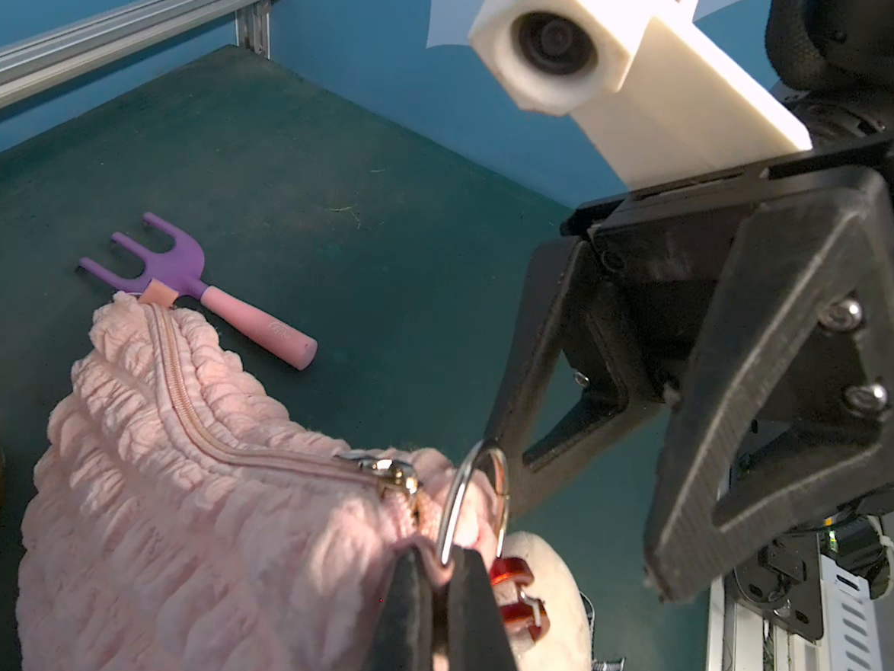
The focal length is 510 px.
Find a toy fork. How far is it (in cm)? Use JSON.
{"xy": [175, 267], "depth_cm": 41.9}
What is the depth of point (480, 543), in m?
0.11
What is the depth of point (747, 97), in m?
0.13
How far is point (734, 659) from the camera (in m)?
0.35
